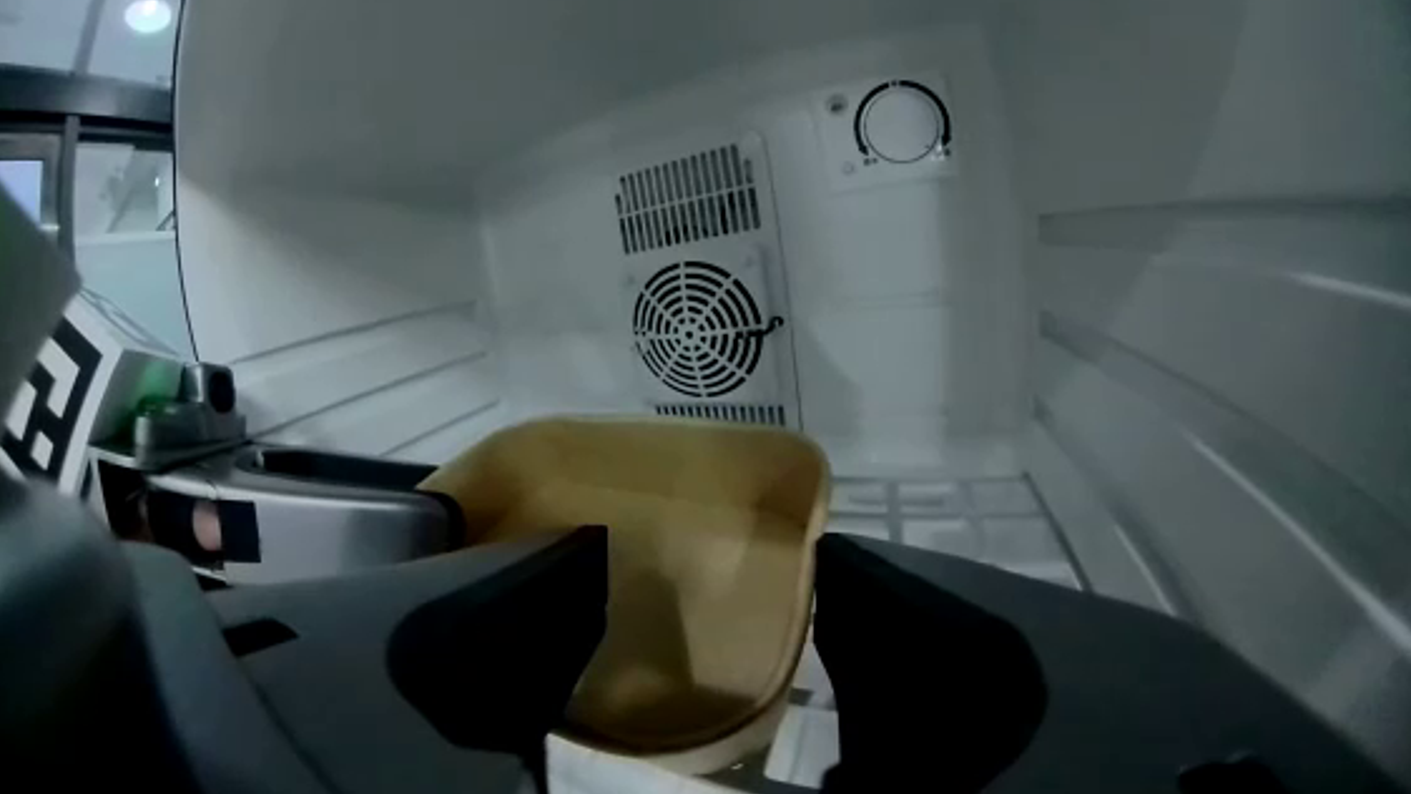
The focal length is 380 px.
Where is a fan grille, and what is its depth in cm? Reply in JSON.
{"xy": [704, 320], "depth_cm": 20.7}
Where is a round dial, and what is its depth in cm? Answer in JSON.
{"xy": [900, 119], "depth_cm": 15.2}
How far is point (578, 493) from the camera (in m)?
0.151
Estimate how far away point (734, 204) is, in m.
0.197
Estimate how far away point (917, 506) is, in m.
0.164
